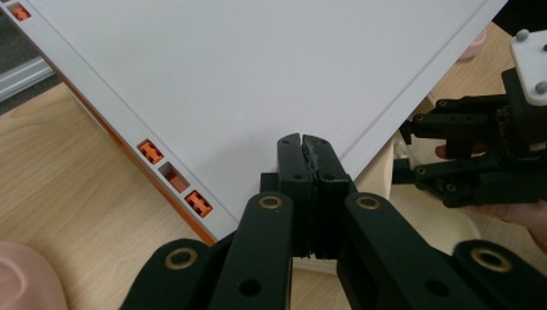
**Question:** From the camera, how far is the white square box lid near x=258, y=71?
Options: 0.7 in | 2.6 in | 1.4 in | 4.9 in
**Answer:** 4.9 in

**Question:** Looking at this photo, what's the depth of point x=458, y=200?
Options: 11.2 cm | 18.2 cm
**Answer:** 18.2 cm

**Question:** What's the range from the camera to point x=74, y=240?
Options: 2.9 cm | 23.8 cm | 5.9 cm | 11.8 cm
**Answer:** 23.8 cm

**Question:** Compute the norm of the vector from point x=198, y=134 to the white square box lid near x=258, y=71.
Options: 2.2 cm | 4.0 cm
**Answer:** 4.0 cm

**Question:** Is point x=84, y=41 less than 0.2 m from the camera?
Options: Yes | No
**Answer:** Yes

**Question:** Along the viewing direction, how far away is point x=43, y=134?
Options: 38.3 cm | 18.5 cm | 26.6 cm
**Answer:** 26.6 cm

